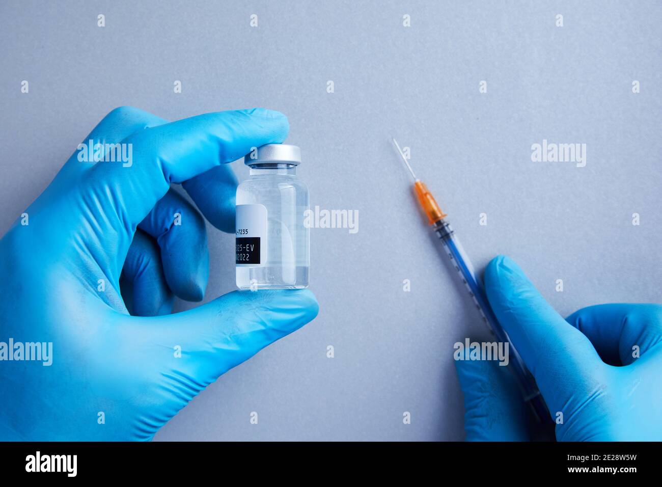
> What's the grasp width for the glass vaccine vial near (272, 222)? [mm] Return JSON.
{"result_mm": 28}
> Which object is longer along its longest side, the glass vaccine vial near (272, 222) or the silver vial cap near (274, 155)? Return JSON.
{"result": "glass vaccine vial"}
